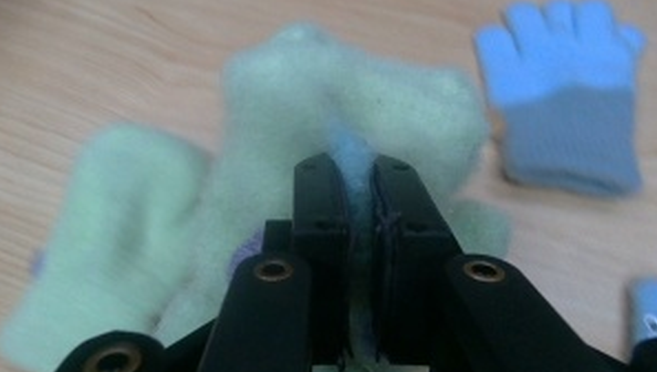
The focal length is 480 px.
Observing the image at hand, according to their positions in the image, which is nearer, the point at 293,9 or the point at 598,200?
the point at 598,200

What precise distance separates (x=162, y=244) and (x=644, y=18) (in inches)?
11.54

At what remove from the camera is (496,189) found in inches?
9.12

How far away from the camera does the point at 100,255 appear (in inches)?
7.54

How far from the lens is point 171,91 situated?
10.21 inches

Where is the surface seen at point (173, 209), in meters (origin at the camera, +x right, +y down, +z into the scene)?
(-0.065, 0.010, 0.200)

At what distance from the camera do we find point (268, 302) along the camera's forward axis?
64 millimetres

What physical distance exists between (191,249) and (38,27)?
0.196m

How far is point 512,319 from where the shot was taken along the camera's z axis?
62 millimetres

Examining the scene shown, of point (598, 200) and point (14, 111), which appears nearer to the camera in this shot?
point (598, 200)

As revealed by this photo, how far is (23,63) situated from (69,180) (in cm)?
11.0

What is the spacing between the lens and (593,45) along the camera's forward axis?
0.258 metres

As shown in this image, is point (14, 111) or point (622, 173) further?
point (14, 111)

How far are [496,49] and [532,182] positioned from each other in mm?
85

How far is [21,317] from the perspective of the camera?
0.603 ft

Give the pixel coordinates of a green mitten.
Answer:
(355, 102)

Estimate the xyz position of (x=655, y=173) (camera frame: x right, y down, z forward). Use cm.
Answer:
(15.5, -0.6, 23.6)

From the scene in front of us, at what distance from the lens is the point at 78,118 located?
0.251 metres
